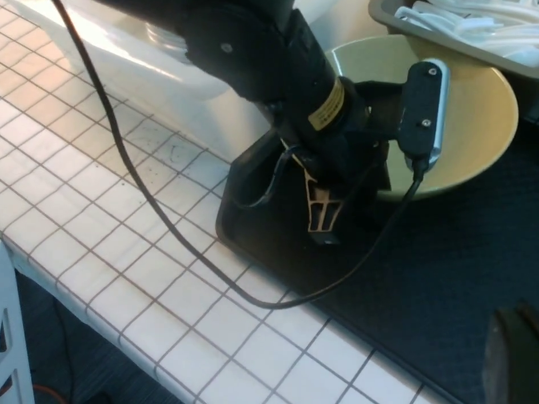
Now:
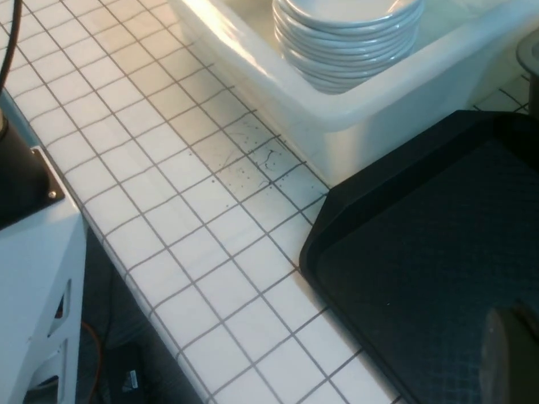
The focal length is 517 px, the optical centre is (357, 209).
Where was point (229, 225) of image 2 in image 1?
[145, 217]
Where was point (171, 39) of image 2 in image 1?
[61, 72]
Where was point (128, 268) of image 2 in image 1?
[57, 276]
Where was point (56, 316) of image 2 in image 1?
out of view
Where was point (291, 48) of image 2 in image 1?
[164, 43]
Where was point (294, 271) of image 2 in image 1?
[215, 242]
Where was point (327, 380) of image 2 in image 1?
[261, 324]
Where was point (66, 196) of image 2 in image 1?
out of view
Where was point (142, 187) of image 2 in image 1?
[56, 204]
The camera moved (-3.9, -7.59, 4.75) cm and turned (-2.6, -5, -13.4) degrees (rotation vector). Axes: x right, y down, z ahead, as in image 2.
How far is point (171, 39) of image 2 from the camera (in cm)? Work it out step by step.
Same point in image 1: (61, 72)
Lens distortion: small
With the camera's turn undone = (61, 72) rotated by (2.6, 5, 13.4) degrees = (154, -5)
Disparity in y = -5 − 39 = -44 px
Pixels from centre = -5 − 209 = -214 px
Depth = (focal length × move down − pixels from centre × move ahead) / disparity = (517 × (-7.59) − (-214) × 4.75) / (-44) = (-3924.03 − (-1016.5)) / (-44) = -2907.53 / (-44) = 66.1 cm
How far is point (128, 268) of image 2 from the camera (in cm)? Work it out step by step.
Same point in image 1: (57, 276)
Lens distortion: small
With the camera's turn undone = (57, 276) rotated by (2.6, 5, 13.4) degrees = (110, 187)
Disparity in y = 187 − 268 = -81 px
Pixels from centre = 187 − 209 = -22 px
Depth = (focal length × move down − pixels from centre × move ahead) / disparity = (517 × (-7.59) − (-22) × 4.75) / (-81) = (-3924.03 − (-104.5)) / (-81) = -3819.53 / (-81) = 47.2 cm
